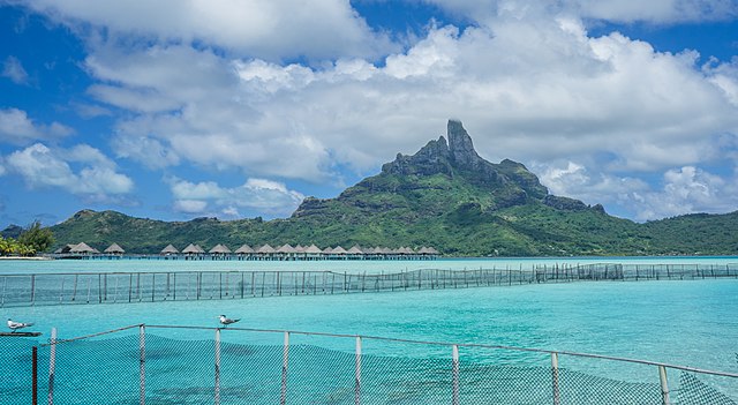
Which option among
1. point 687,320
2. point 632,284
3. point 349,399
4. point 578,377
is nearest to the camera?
point 349,399

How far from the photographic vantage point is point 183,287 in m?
66.8

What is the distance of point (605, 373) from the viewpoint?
22703 millimetres

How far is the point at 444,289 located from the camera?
71.1 metres

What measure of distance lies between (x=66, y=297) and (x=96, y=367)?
33591 mm

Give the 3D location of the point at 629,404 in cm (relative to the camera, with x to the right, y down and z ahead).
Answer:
(674, 523, 1508)

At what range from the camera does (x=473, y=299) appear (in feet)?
189

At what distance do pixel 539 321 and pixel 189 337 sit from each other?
22637 mm

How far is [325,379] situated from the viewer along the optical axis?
63.6ft

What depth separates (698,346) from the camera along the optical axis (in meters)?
28.4

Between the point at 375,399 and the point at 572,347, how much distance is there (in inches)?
573

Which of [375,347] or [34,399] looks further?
[375,347]

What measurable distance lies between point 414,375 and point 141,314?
27208 mm

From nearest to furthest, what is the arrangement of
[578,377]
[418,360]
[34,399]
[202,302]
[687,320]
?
[34,399] < [578,377] < [418,360] < [687,320] < [202,302]

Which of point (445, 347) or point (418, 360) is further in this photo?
point (445, 347)

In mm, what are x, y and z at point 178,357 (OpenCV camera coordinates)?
(-7698, 6233, 23469)

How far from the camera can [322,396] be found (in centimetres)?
1708

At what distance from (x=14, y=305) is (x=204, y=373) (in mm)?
30855

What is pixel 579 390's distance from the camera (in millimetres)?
17562

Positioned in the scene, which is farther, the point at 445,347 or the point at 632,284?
the point at 632,284

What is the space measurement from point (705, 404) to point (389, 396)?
8550mm

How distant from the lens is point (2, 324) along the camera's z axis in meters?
33.7

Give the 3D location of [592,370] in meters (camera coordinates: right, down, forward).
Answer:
(8.86, 6.69, 23.11)
